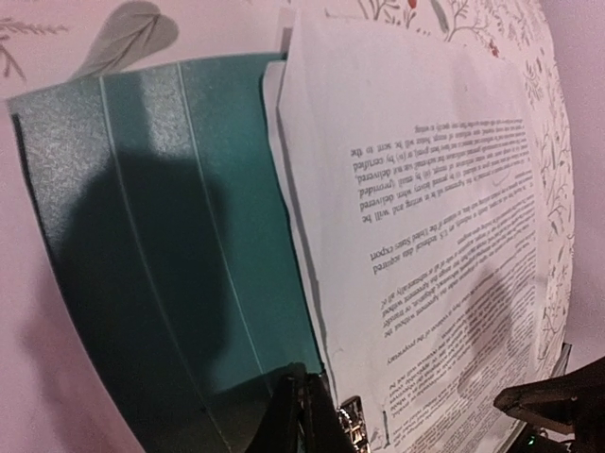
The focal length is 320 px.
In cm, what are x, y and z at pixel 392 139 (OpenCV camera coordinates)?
(3.5, -3.1, 11.4)

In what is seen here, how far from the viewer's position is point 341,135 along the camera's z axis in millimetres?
102

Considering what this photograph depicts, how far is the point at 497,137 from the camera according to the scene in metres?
0.165

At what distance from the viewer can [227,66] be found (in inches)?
3.19

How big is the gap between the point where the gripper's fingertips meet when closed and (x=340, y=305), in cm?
3.0

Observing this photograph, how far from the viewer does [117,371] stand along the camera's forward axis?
0.068 m

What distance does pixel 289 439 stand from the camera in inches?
2.44

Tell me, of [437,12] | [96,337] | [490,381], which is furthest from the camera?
[490,381]

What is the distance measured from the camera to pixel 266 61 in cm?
8.7

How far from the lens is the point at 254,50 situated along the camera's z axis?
8.6cm

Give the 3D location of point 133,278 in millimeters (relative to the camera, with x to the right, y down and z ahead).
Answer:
(-41, 14, 71)

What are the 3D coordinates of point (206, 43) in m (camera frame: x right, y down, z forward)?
(-0.026, -0.049, 0.078)

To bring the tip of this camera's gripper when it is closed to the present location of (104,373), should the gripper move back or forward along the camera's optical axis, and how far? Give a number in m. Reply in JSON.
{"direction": "back", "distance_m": 0.026}

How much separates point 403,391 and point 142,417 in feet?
0.352

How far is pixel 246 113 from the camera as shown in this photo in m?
0.085

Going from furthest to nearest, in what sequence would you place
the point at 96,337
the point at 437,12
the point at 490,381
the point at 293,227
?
the point at 490,381, the point at 437,12, the point at 293,227, the point at 96,337

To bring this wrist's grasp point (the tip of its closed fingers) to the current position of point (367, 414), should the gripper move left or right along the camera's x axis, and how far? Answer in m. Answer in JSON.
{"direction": "right", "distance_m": 0.027}

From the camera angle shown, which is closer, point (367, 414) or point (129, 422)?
point (129, 422)

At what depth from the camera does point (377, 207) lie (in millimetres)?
111

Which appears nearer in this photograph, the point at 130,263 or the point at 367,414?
the point at 130,263

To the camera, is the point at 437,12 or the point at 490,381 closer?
the point at 437,12

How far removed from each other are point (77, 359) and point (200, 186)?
56 mm

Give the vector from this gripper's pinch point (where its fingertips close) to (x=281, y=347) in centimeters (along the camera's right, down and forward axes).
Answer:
(-0.6, -1.4, 0.1)

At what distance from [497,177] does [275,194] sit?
0.143 metres

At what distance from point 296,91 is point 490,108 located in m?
0.135

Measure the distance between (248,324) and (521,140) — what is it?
0.220 meters

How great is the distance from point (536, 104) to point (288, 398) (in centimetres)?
29.3
